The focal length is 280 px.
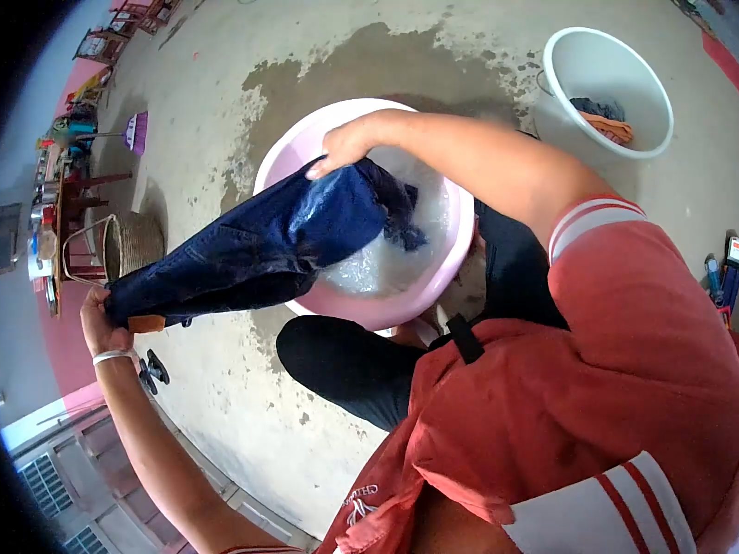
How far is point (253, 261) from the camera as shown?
436 millimetres

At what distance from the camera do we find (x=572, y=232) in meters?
0.15

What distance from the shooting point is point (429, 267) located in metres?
0.72

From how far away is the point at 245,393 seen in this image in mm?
1090

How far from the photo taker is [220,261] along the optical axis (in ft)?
1.23

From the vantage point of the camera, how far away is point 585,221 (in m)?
0.15

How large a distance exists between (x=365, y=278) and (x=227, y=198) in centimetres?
70.4

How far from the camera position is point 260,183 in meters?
0.70

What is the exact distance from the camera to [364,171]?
39.6 cm

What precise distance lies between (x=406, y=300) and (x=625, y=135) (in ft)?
2.39

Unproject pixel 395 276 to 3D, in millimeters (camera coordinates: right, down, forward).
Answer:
(68, 0, 752)

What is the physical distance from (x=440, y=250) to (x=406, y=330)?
0.24 meters

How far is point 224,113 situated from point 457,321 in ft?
3.98

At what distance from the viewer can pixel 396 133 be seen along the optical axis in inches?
10.76

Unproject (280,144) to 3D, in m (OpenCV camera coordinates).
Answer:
(-0.245, -0.348, 0.672)

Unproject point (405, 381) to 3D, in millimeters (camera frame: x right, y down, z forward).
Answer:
(56, 172, 441)
